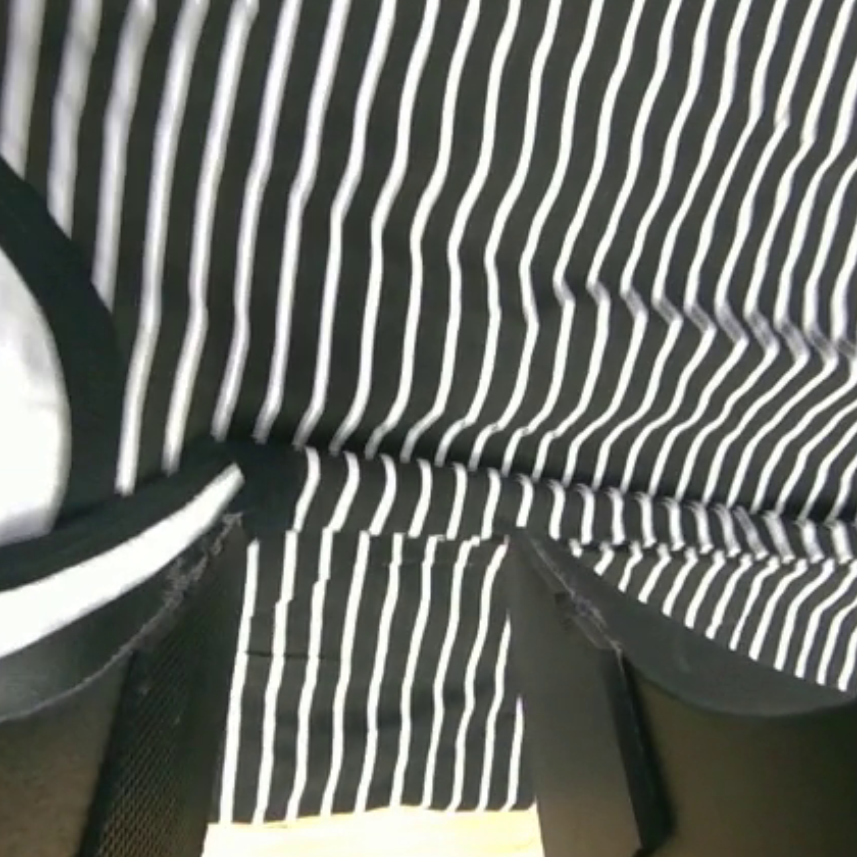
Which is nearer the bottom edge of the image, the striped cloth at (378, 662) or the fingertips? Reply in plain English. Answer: The striped cloth at (378, 662) is nearer the bottom of the image than the fingertips.
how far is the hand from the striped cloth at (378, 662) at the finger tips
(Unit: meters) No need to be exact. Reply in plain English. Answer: The distance from the fingertips to the striped cloth at (378, 662) is 0.08 meters.
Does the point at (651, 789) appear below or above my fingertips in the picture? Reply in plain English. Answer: The point at (651, 789) appears below the fingertips in the picture.
